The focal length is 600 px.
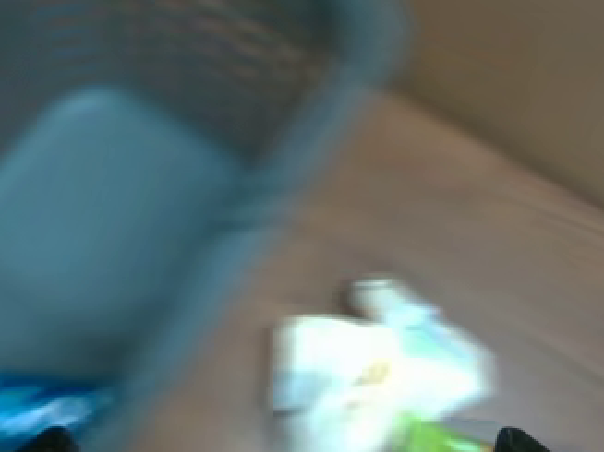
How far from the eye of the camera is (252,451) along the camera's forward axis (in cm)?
49.8

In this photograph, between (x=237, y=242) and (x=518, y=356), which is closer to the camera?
(x=237, y=242)

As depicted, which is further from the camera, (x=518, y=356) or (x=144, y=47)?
(x=518, y=356)

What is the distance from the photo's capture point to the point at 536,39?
527 mm

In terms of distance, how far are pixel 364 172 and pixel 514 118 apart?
0.514 feet

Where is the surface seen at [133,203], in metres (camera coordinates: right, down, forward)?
(-0.153, -0.020, 0.539)

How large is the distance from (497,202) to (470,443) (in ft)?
0.806

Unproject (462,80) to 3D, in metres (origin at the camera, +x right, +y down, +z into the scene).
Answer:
(0.158, -0.144, 0.605)

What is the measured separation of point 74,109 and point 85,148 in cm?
4.3

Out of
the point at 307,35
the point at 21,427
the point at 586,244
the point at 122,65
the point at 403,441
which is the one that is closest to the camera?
the point at 307,35

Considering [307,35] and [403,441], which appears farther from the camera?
[403,441]

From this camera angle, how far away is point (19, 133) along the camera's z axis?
0.541 metres

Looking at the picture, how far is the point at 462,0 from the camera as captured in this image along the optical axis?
21.03 inches

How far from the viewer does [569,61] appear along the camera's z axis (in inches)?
20.73

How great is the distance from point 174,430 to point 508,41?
0.446m

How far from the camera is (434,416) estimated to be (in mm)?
510

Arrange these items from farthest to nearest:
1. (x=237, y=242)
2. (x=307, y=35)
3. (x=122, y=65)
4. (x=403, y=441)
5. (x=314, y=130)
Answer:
(x=122, y=65) → (x=403, y=441) → (x=307, y=35) → (x=314, y=130) → (x=237, y=242)

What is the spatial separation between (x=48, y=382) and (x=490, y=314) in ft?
1.298

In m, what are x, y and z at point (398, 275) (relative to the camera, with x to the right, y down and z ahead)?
(0.091, 0.048, 0.575)

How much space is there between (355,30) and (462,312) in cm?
33.9

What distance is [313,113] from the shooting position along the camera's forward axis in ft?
0.976

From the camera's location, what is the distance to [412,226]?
1.959 ft

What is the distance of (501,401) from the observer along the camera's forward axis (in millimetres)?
542
